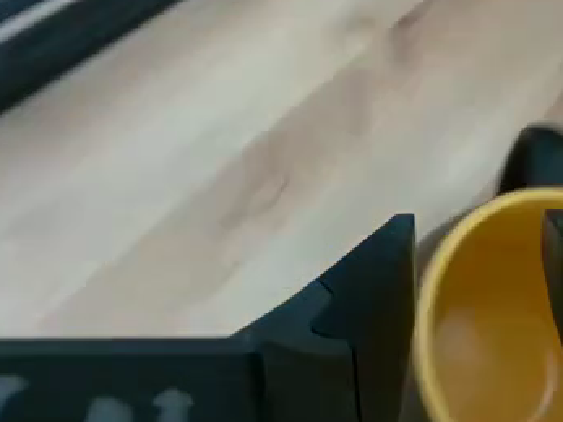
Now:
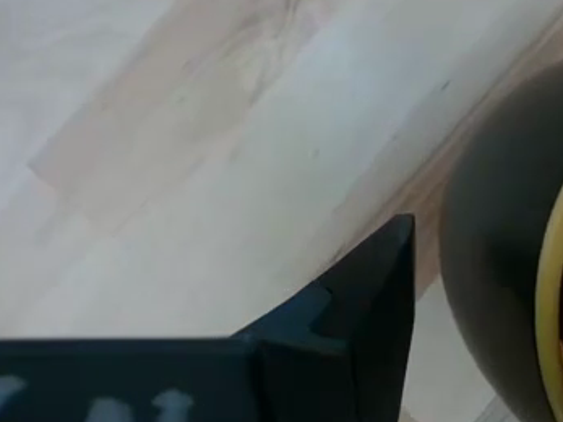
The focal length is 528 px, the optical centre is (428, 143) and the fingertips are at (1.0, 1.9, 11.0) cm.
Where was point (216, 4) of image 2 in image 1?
[214, 200]
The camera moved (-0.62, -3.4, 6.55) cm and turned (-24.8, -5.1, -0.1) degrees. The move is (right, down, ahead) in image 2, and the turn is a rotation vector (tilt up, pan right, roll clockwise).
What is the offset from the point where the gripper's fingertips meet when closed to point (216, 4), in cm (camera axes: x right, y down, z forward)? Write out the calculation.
In image 1: (214, 200)
Lens distortion: small
With the camera's turn undone = (214, 200) rotated by (24.8, 5.1, 0.1) degrees = (259, -34)
Parallax in x = 259 - 216 = 43 px
Pixels from centre = 259 - 428 = -169 px
Depth = (focal length * move right - pixels from centre * move ahead) / parallax = (528 * (-0.62) - (-169) * 6.55) / 43 = (-327.36 - (-1106.95)) / 43 = 779.59 / 43 = 18.1 cm
Right of the camera = (x - centre x) * depth / focal length = (216 - 428) * 18.1 / 528 = -7.3 cm
Down from the camera = (y - centre y) * depth / focal length = (4 - 143) * 18.1 / 528 = -4.8 cm
From the fingertips = (right, down, depth) - fingertips = (-7.3, -4.8, 18.1) - (1.0, 1.9, 11.0) = (-8.3, -6.7, 7.1) cm
If I closed now, would that point be between the fingertips? no
